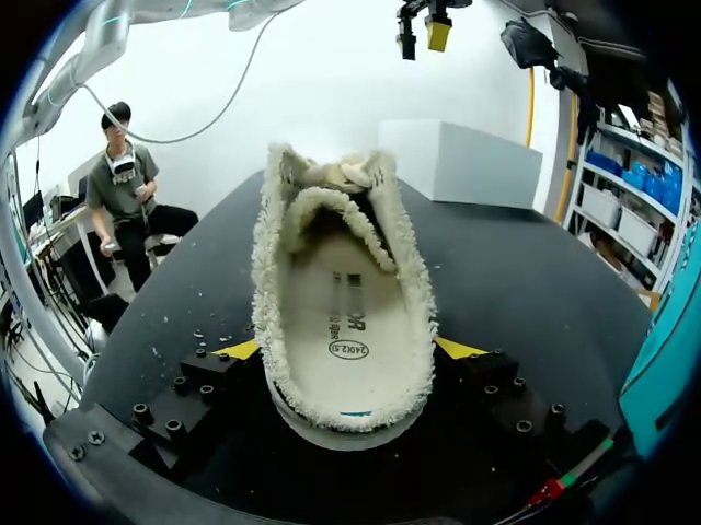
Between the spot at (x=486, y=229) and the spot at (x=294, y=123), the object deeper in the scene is the spot at (x=294, y=123).
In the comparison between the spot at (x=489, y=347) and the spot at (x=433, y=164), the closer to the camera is the spot at (x=489, y=347).
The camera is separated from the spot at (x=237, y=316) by 141 millimetres.
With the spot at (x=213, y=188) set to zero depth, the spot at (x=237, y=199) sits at -1056 millimetres.
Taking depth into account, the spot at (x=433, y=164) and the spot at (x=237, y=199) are 351 millimetres apart.
